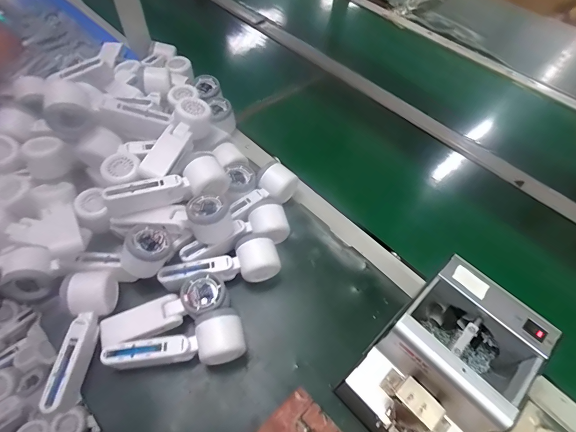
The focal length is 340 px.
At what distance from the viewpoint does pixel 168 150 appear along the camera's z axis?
0.501m

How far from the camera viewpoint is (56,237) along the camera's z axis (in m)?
0.489

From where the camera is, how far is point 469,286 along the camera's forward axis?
14.35 inches

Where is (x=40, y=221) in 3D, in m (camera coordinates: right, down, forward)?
(-0.350, 0.008, 0.487)

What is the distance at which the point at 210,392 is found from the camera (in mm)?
428

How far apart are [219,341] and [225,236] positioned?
5.87 inches

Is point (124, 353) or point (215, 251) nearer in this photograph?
point (124, 353)

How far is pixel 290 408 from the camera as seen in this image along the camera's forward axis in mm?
389

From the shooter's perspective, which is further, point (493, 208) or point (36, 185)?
point (493, 208)

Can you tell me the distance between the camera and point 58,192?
0.502 metres

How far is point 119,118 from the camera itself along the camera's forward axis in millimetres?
513

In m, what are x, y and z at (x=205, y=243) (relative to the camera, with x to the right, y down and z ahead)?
(-0.121, 0.040, 0.501)

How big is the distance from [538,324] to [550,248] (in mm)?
734

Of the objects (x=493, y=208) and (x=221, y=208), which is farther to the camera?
(x=493, y=208)

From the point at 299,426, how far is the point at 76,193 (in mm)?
440

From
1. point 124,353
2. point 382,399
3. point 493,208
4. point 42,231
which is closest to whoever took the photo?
point 382,399

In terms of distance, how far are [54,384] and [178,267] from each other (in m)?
0.186

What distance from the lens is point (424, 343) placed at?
0.337 metres

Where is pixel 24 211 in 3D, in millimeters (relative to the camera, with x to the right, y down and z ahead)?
(-369, -6, 481)

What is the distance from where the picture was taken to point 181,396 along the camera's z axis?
0.421 m

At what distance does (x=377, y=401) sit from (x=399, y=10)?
107.2cm

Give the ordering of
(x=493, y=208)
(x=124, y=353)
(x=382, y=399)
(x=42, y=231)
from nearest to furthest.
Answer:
(x=382, y=399) < (x=124, y=353) < (x=42, y=231) < (x=493, y=208)

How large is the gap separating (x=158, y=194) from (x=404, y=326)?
0.350m
